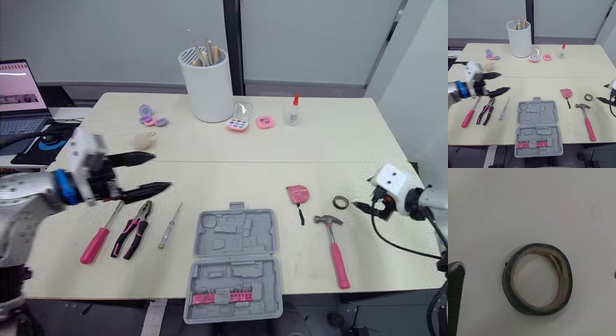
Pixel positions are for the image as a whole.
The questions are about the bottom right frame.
- the tape roll located at 561,279 observed depth: 6.4 inches
- the tape roll located at 561,279 real width: 1.6 inches
